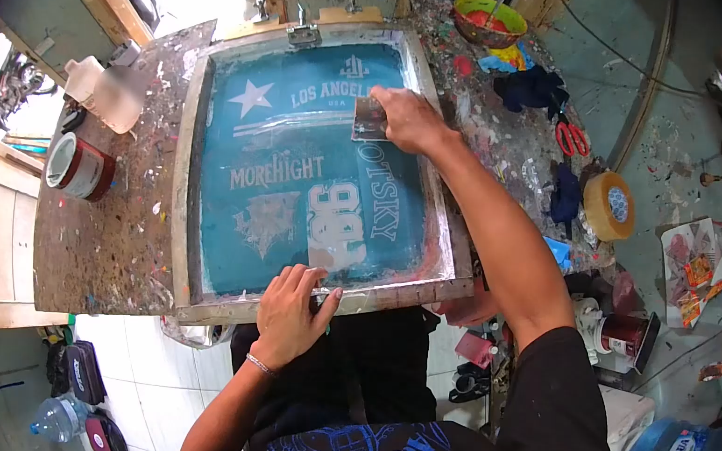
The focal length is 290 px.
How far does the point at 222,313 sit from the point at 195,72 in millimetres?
464

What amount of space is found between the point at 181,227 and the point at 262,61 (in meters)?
0.369

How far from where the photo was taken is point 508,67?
52.9 centimetres

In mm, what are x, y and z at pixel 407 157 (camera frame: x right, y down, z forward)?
(79, -116, 475)

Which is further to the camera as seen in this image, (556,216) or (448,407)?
(448,407)

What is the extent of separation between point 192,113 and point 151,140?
0.125 m

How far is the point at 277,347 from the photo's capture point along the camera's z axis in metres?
0.325

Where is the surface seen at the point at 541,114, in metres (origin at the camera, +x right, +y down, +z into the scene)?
(0.408, -0.264, 0.529)

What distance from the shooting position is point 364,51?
521 mm

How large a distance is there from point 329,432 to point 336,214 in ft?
1.051

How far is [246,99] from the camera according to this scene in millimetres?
481

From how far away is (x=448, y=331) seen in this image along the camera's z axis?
102.2 cm

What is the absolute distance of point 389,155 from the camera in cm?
47.5

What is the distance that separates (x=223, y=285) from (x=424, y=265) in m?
0.319

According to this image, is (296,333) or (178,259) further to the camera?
(178,259)

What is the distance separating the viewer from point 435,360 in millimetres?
1002

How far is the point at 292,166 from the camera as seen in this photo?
0.459 meters

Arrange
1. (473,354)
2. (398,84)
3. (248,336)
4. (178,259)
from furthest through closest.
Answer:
(473,354), (398,84), (248,336), (178,259)

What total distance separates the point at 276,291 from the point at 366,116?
0.273 metres

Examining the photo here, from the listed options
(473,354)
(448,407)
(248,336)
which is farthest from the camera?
(448,407)

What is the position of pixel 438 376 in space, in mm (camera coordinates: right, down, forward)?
(308, 586, 985)

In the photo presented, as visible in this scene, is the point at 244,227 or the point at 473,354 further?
the point at 473,354

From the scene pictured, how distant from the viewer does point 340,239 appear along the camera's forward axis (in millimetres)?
443
